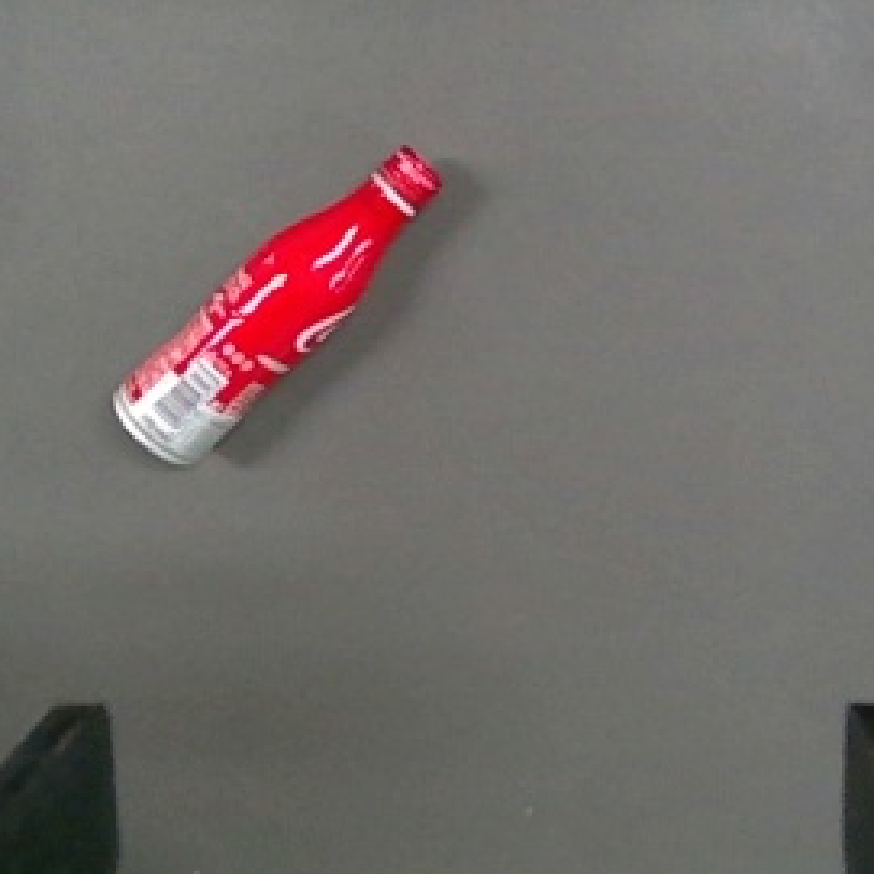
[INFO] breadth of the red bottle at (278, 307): 48 millimeters
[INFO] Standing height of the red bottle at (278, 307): 65 millimeters
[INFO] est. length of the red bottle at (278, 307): 185 millimeters
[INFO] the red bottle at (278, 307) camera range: 561 millimeters
